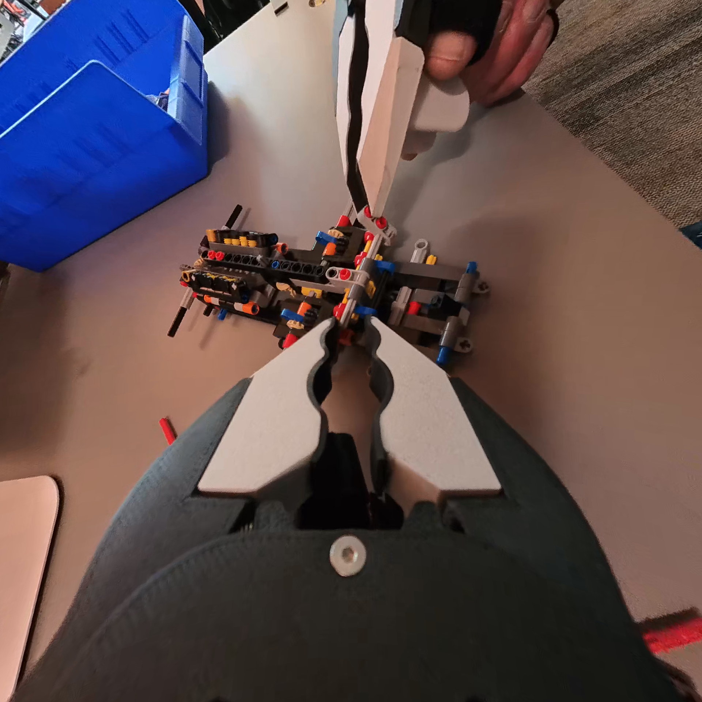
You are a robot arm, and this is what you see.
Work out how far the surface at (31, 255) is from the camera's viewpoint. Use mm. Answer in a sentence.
The surface at (31, 255) has a depth from the camera of 335 mm.
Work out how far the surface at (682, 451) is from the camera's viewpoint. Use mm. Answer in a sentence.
The surface at (682, 451) has a depth from the camera of 112 mm.
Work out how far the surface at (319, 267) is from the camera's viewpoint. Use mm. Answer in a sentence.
The surface at (319, 267) has a depth from the camera of 161 mm.
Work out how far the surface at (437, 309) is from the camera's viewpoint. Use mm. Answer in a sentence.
The surface at (437, 309) has a depth from the camera of 145 mm.
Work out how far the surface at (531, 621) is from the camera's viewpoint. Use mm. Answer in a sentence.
The surface at (531, 621) has a depth from the camera of 42 mm.
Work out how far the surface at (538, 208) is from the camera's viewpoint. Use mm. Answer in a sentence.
The surface at (538, 208) has a depth from the camera of 163 mm.
